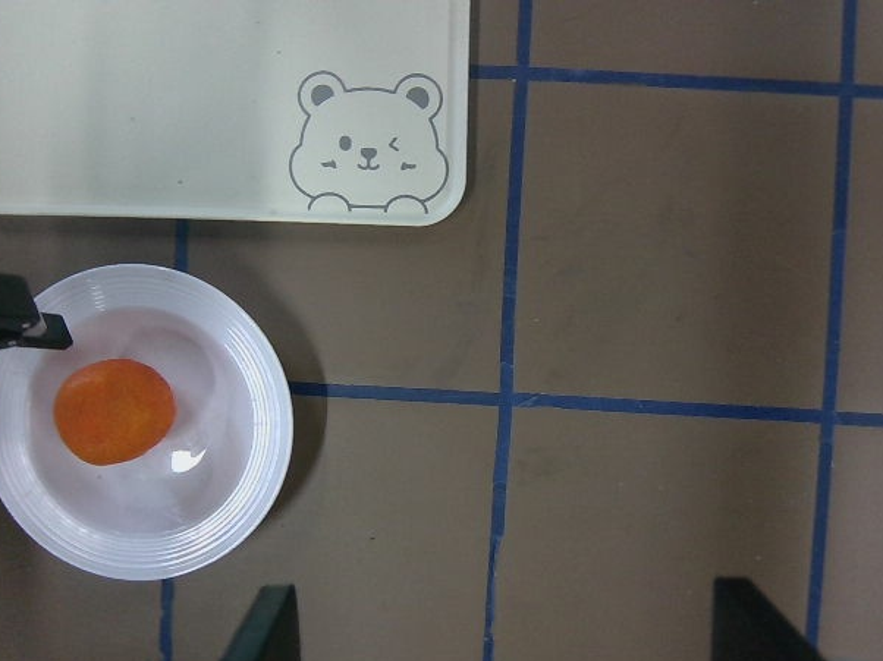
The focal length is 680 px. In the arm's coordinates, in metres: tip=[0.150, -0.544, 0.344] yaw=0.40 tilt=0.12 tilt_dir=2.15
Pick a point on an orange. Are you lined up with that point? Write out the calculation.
Orange: pixel (116, 406)
Where the gripper would land: (480, 442)
Gap right in the picture ≈ -0.237 m
Gap up in the picture ≈ 0.035 m
Picture right, in the arm's axes = (cos(yaw), sin(yaw)) = (cos(0.40), sin(0.40)) = (0.921, 0.389)
Picture up, in the arm's axes = (-sin(yaw), cos(yaw)) = (-0.389, 0.921)
Move = gap right × picture right + gap up × picture up = -0.237 × (0.921, 0.389) + 0.035 × (-0.389, 0.921) = (-0.232, -0.060) m
New position = tip + move = (0.150, -0.544) + (-0.232, -0.060) = (-0.082, -0.604) m
Distance to move = √((-0.232)² + (-0.060)²) = 0.240 m
Lined up (within 0.02 m)? 0.240 ≥ 0.02, so no
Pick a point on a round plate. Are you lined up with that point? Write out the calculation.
Round plate: pixel (151, 516)
Where the gripper would land: (480, 442)
Gap right in the picture ≈ -0.243 m
Gap up in the picture ≈ -0.049 m
Picture right, in the arm's axes = (cos(yaw), sin(yaw)) = (cos(0.40), sin(0.40)) = (0.921, 0.389)
Picture up, in the arm's axes = (-sin(yaw), cos(yaw)) = (-0.389, 0.921)
Move = gap right × picture right + gap up × picture up = -0.243 × (0.921, 0.389) + (-0.049) × (-0.389, 0.921) = (-0.205, -0.140) m
New position = tip + move = (0.150, -0.544) + (-0.205, -0.140) = (-0.055, -0.684) m
Distance to move = √((-0.205)² + (-0.140)²) = 0.248 m
Lined up (within 0.02 m)? 0.248 ≥ 0.02, so no
